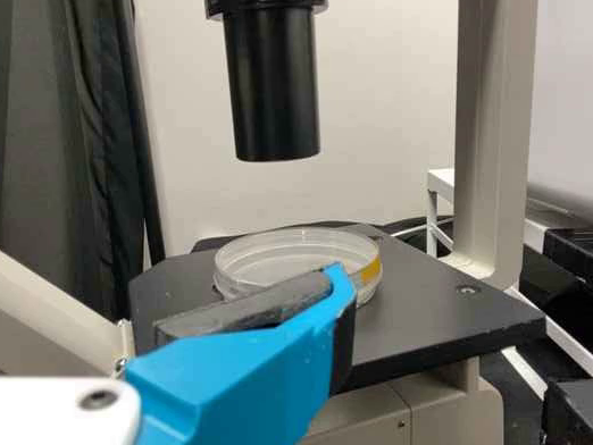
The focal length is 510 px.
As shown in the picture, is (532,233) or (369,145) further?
(369,145)

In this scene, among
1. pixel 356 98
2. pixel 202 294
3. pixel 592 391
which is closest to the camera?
pixel 592 391

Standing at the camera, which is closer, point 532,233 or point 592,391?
point 592,391

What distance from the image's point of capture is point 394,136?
0.93 m

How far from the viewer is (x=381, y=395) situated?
0.27 metres

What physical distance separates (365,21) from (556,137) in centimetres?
56.2

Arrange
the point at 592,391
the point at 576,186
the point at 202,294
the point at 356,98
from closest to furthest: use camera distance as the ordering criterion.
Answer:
the point at 592,391, the point at 202,294, the point at 576,186, the point at 356,98

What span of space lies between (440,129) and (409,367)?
0.78 m

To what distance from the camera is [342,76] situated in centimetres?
90.4

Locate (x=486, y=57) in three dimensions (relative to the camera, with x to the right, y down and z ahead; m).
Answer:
(0.101, -0.088, 0.278)

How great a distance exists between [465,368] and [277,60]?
0.595 ft

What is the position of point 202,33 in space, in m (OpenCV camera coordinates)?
(-0.172, -0.346, 0.928)

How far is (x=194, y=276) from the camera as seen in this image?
0.30 m

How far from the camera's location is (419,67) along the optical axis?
903 mm

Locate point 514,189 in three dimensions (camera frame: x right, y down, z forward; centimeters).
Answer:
(12.1, -1.9, 29.2)

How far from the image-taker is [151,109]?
95.9cm

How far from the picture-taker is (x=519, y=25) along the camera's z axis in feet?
0.88

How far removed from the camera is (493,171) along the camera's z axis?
290 millimetres

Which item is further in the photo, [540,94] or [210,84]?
[210,84]

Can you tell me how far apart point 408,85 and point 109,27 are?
556 mm

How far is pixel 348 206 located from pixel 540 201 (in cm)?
53.3

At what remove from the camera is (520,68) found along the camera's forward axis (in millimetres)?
273

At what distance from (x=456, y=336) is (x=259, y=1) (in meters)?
0.17
